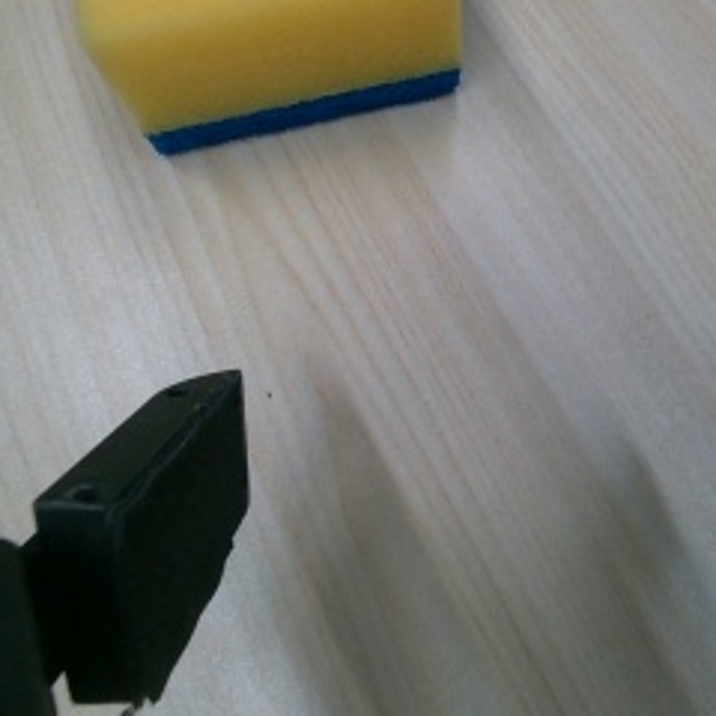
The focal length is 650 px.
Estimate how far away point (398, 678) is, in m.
0.113
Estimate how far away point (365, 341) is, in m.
0.130
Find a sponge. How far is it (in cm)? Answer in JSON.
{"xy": [225, 70], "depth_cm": 12.3}
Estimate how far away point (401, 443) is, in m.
0.125
